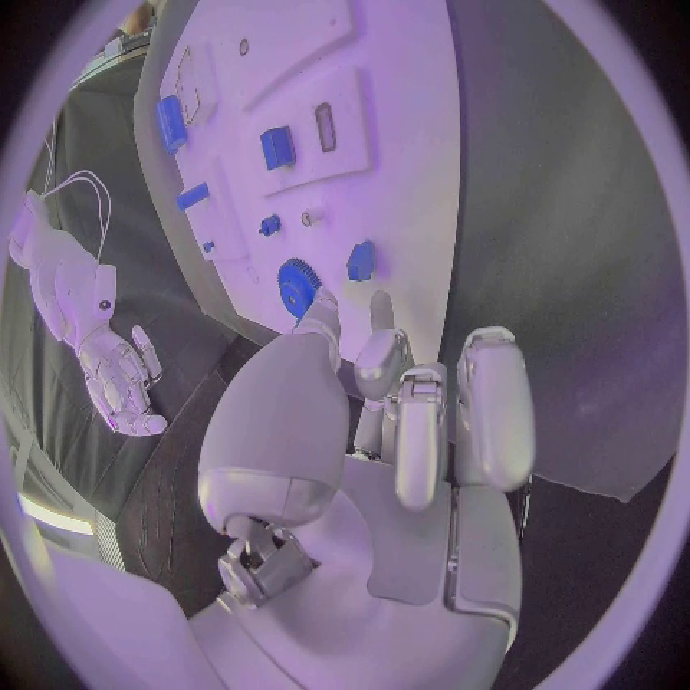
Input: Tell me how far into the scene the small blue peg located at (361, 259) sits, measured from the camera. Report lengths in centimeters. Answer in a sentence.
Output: The range from the camera to the small blue peg located at (361, 259) is 12.6 centimeters.
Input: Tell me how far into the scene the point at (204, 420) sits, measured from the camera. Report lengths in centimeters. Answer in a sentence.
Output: The range from the camera to the point at (204, 420) is 83.7 centimeters.
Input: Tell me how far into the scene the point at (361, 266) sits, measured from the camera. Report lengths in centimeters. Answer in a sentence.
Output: The range from the camera to the point at (361, 266) is 12.6 centimeters.
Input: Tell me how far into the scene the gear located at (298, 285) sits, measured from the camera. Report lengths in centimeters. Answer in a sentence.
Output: The range from the camera to the gear located at (298, 285) is 18.1 centimeters.
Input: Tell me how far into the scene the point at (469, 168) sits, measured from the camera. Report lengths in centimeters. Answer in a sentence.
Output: The range from the camera to the point at (469, 168) is 7.8 centimeters.
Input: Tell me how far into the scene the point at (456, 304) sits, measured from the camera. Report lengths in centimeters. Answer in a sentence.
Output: The range from the camera to the point at (456, 304) is 12.8 centimeters.
